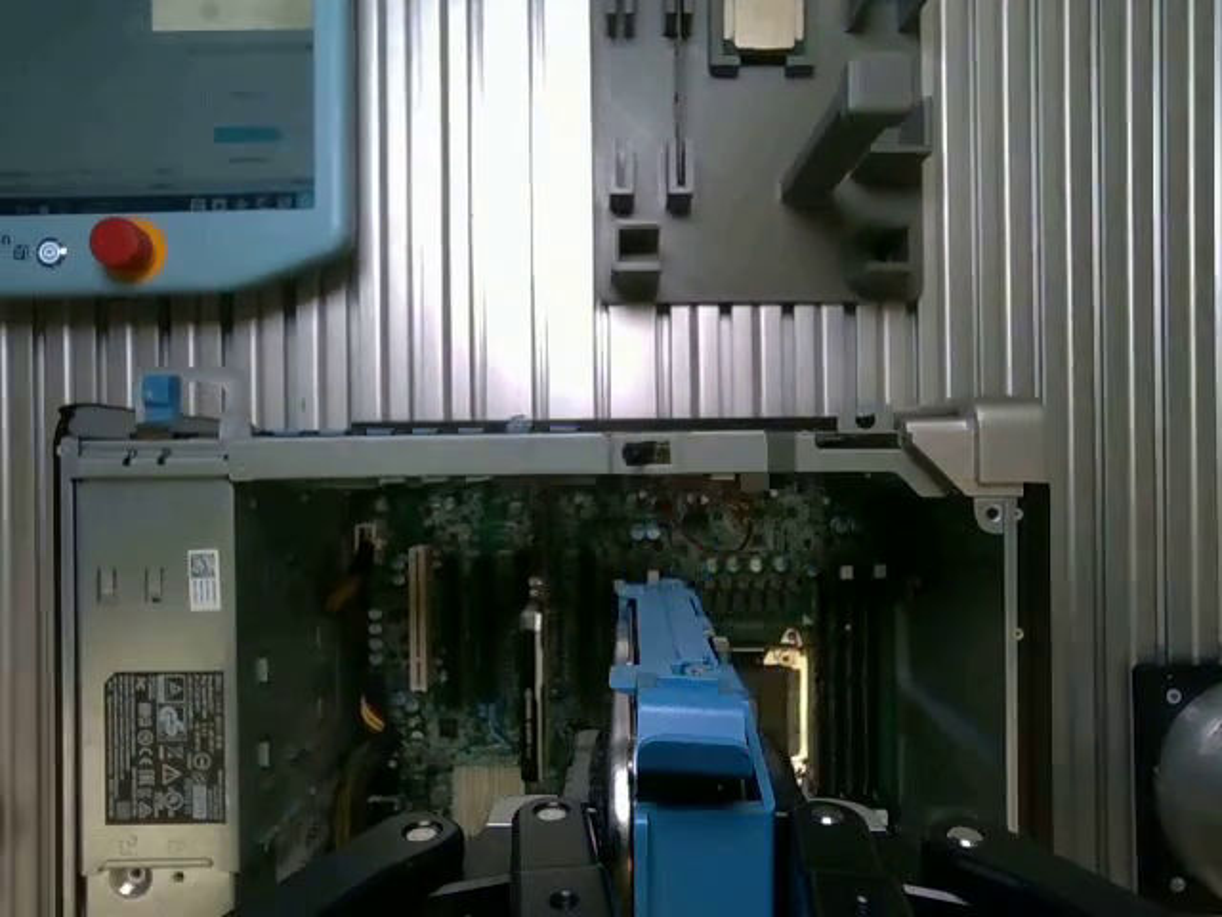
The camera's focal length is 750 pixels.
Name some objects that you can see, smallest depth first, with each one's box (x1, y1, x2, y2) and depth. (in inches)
round metal object: [947, 825, 983, 848], 3.7 in
round metal object: [403, 823, 441, 842], 3.7 in
round metal object: [811, 804, 844, 827], 3.8 in
round metal object: [109, 867, 153, 900], 12.4 in
green circuit board: [357, 478, 867, 821], 18.1 in

